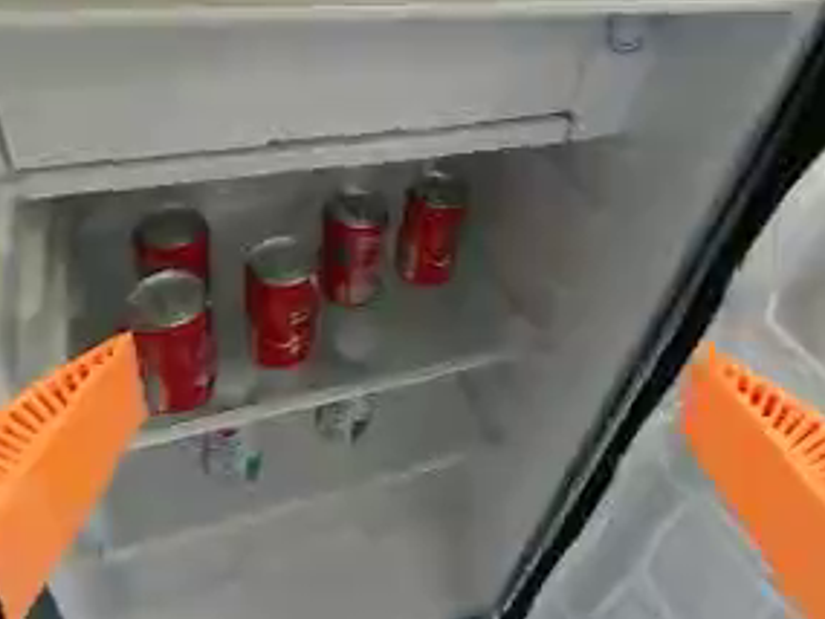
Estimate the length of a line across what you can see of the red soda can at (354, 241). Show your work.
True size: about 10.7 cm
Endpoints: (354, 186), (354, 305)
Apparent size = 305 - 186 = 119 px
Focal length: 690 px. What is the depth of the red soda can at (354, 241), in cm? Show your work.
Distance = focal length * true size / apparent size = 690 * 10.7 / 119 = 62.0 cm
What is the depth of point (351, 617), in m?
0.80
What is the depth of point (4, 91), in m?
0.31
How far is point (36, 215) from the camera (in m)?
0.44
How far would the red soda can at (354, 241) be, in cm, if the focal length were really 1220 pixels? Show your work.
Distance = focal length * true size / apparent size = 1220 * 10.7 / 119 = 109.7 cm
